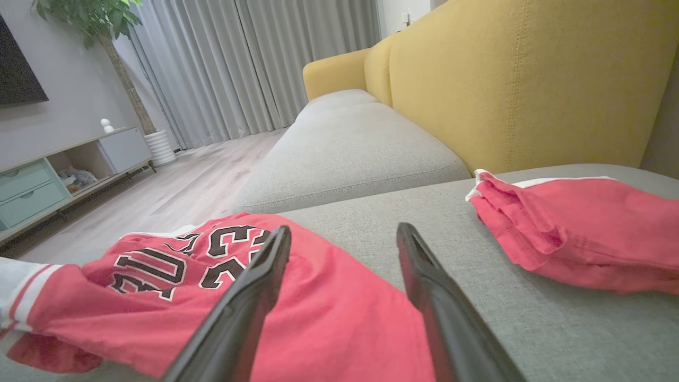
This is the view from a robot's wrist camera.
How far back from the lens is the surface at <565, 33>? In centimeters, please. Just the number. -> 38.3
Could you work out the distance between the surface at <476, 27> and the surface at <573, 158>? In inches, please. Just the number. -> 12.2
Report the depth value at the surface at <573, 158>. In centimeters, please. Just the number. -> 46.8
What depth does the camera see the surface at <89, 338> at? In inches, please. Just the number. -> 6.7
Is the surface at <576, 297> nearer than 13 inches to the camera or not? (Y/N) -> Y
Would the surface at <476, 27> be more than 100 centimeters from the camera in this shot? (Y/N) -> N
